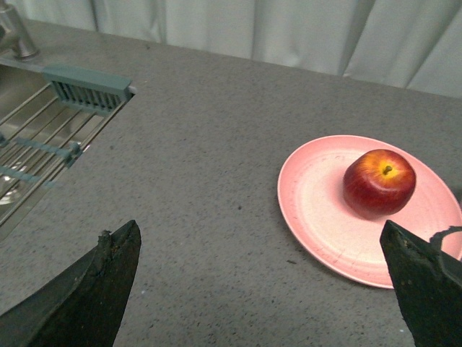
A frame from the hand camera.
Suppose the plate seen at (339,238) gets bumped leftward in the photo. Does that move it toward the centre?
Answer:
yes
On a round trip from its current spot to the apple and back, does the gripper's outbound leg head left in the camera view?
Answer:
no
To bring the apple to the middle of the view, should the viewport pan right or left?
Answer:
right
